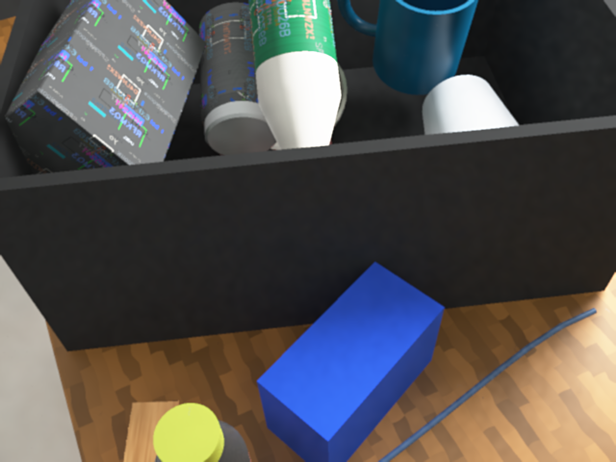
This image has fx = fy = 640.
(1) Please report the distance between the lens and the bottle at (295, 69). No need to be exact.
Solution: 44 centimeters
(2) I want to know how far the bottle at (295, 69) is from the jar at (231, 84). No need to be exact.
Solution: 6 centimeters
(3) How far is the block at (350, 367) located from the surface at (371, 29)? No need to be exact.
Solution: 30 centimeters
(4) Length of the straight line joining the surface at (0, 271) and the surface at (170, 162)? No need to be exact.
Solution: 115 centimeters
